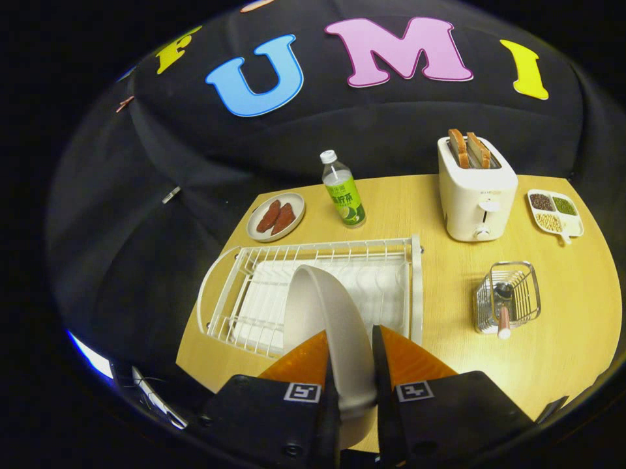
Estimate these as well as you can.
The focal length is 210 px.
Less than 0.3 m from the camera: is that where the spoon located at (503,312) is? Return a boolean.
True
Measure the white dish rack located at (249,286) to the spoon located at (503,312), straight line. Report lengths in m.
0.490
What's the camera's distance to the spot at (364,86) in m?
0.415
If I'm looking through this camera, how far away is the spot at (379,196) in m?
0.559
Tell me the distance from the viewpoint to the spot at (418,111). Report lengths in m.
0.433
Is the white dish rack located at (249,286) more distant from the camera than 1 m? Return a boolean.
False
Find the real distance, not the image one, between the spot at (288,239) and the spot at (364,86). Report lengths in m.
0.509
Find the depth of the spot at (525,152). Report lengths in m.
0.380
